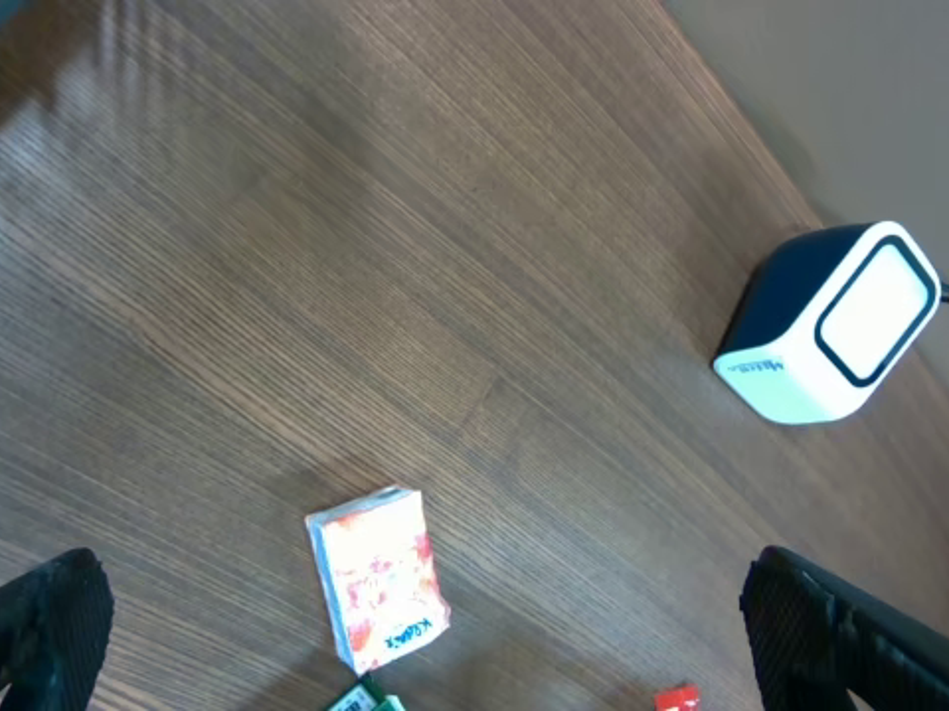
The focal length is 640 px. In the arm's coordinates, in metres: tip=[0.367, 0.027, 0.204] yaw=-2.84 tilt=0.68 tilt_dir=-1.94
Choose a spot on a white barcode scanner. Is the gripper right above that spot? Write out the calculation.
White barcode scanner: at (845, 293)
Spot straight below the gripper: (209, 455)
Error right in the image ≈ 0.358 m
Error up in the image ≈ 0.095 m
Image right, in the arm's axes = (cos(yaw), sin(yaw)) = (cos(-2.84), sin(-2.84)) = (-0.955, -0.297)
Image up, in the arm's axes = (-sin(yaw), cos(yaw)) = (0.297, -0.955)
Move = error right × image right + error up × image up = 0.358 × (-0.955, -0.297) + 0.095 × (0.297, -0.955) = (-0.314, -0.197) m
New position = tip + move = (0.367, 0.027) + (-0.314, -0.197) = (0.053, -0.170) m
Length of the move = √((-0.314)² + (-0.197)²) = 0.371 m
Lined up (within 0.02 m)? 0.371 ≥ 0.02, so no
